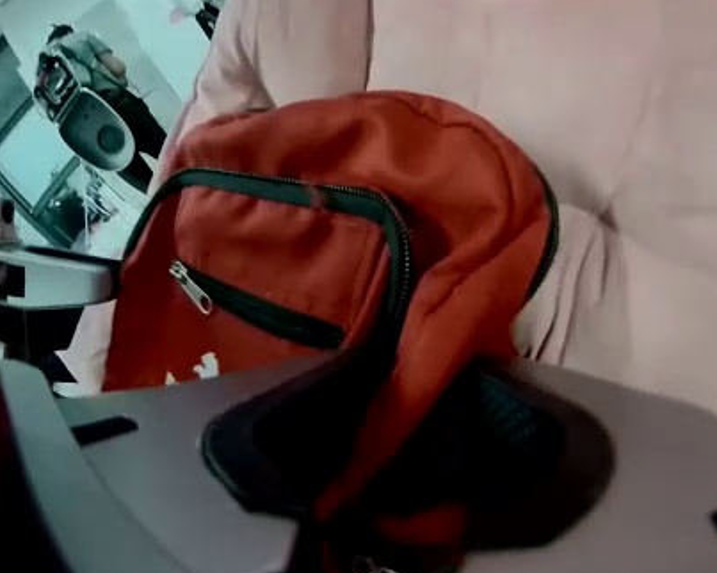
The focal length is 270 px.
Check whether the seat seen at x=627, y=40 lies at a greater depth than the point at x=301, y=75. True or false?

False

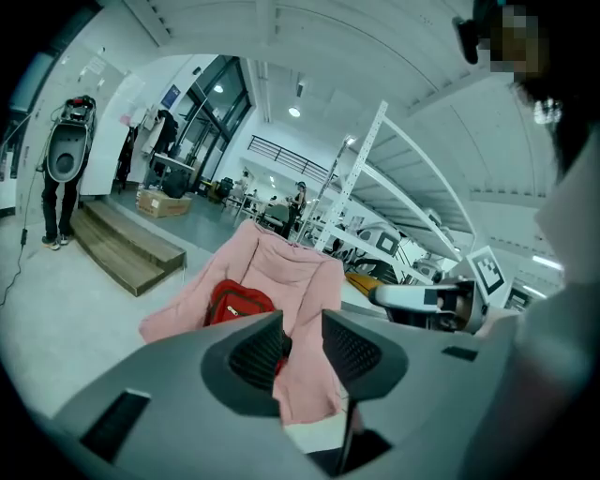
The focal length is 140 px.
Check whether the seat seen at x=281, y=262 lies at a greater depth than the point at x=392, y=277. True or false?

False

